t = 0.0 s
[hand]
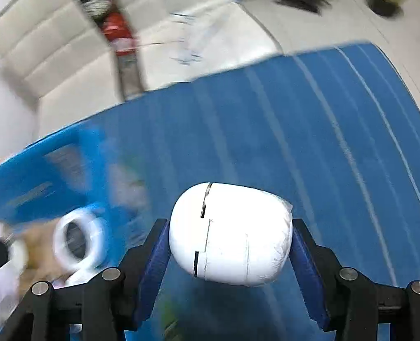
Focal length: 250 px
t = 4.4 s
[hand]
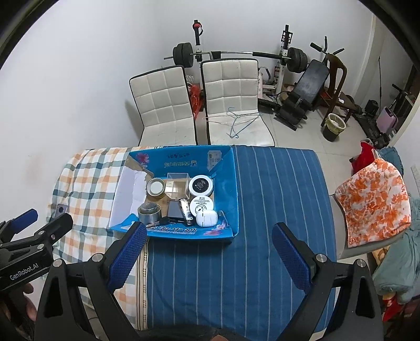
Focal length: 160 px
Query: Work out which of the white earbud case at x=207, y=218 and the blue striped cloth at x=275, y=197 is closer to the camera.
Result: the white earbud case
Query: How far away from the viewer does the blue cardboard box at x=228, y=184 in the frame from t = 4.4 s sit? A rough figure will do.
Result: roughly 42 cm
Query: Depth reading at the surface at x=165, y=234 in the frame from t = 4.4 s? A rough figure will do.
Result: roughly 36 cm
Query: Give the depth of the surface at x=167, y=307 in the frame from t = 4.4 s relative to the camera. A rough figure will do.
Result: roughly 34 cm
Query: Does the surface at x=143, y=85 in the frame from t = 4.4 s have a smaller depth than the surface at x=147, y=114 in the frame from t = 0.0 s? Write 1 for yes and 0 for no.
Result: 0
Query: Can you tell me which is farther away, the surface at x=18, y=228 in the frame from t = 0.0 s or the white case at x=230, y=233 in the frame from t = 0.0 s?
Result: the surface at x=18, y=228 in the frame from t = 0.0 s
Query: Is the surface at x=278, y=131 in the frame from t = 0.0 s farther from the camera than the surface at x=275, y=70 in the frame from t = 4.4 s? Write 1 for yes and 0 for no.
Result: 0
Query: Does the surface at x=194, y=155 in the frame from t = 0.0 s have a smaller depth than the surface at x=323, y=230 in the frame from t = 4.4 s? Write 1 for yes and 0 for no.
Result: 1
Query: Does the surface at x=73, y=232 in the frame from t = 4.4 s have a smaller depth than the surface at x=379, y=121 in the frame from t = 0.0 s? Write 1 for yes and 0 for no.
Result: 0
